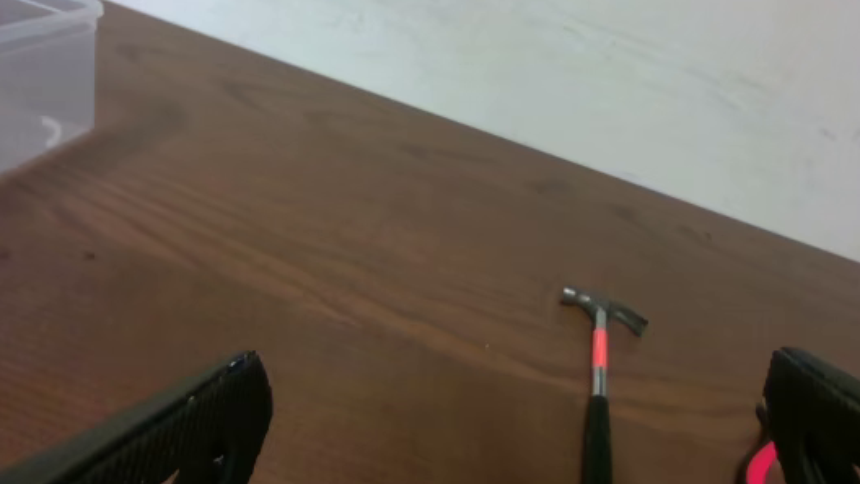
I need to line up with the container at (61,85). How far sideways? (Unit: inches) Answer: left: 11.6 in
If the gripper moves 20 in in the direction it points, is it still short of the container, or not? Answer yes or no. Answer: no
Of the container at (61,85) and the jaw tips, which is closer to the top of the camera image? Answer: the container at (61,85)
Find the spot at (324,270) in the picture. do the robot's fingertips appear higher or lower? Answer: lower
